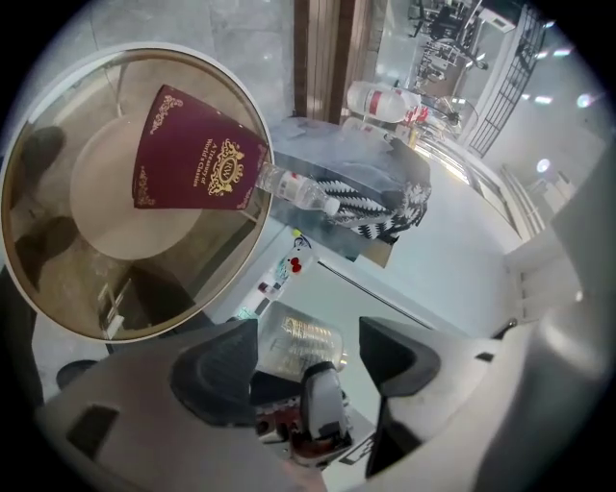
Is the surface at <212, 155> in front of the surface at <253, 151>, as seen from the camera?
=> Yes
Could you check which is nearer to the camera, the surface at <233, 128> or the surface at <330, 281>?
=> The surface at <233, 128>
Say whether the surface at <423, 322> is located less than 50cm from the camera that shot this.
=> No
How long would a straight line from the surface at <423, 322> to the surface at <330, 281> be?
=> 86.3cm
